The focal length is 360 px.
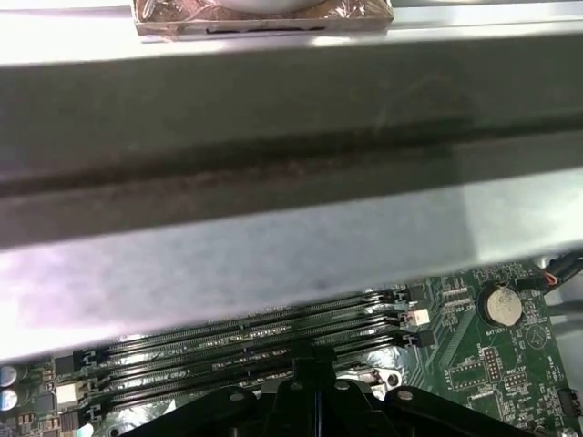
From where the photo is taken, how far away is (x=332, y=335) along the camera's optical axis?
174 mm

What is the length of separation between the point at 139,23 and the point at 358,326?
0.205 metres

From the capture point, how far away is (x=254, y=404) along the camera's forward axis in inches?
3.99

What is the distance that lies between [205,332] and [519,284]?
16.8 cm

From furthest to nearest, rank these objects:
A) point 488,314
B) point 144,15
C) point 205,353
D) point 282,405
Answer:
1. point 144,15
2. point 488,314
3. point 205,353
4. point 282,405

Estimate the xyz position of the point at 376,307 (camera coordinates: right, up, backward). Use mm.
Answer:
(42, -42, -178)

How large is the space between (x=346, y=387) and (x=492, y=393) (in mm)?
120

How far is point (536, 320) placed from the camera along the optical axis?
194 millimetres

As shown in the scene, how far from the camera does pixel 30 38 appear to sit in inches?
7.90

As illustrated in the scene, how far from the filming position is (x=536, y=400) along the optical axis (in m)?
0.186

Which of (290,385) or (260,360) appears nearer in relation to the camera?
(290,385)

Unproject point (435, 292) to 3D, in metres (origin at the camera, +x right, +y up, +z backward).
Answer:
(0.076, -0.037, -0.188)

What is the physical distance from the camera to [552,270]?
210mm

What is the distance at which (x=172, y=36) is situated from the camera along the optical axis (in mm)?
214

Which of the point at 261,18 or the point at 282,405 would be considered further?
the point at 261,18

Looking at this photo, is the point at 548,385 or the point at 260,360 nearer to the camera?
the point at 260,360

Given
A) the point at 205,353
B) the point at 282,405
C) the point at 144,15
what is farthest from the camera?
the point at 144,15

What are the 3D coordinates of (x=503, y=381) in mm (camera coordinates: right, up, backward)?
(110, -83, -185)

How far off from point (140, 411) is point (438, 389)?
0.465 ft

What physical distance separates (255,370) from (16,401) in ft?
0.316

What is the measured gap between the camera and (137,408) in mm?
156

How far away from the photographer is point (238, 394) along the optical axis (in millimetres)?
102
